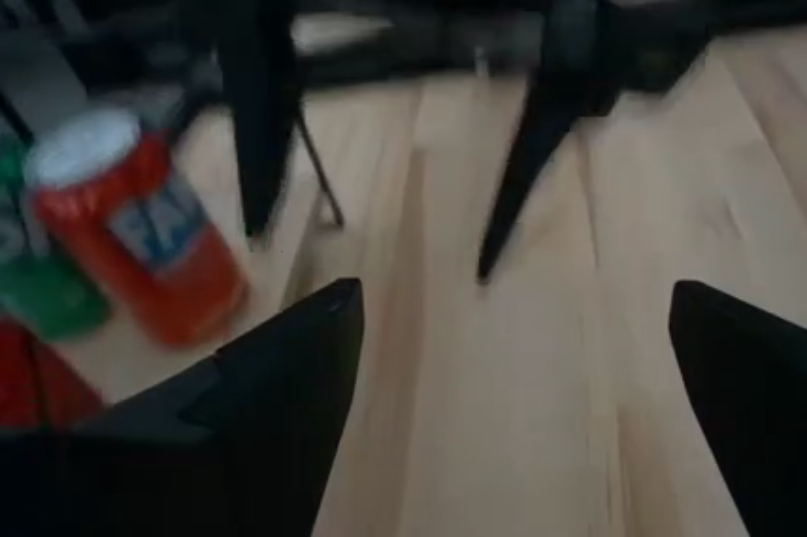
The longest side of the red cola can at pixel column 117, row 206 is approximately 0.131 meters.
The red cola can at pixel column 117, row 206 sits 0.275 meters from the camera.
